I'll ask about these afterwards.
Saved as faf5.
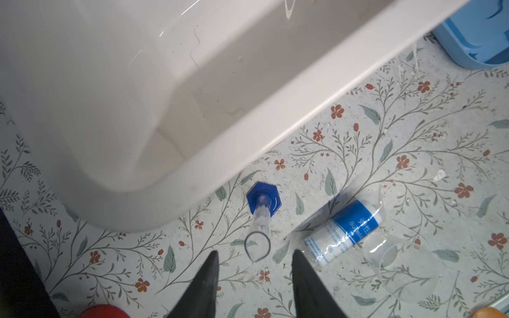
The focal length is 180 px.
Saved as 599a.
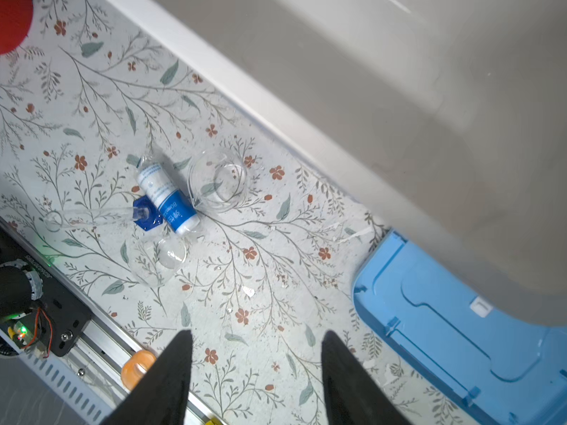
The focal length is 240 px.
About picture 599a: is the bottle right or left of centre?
left
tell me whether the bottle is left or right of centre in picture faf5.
right
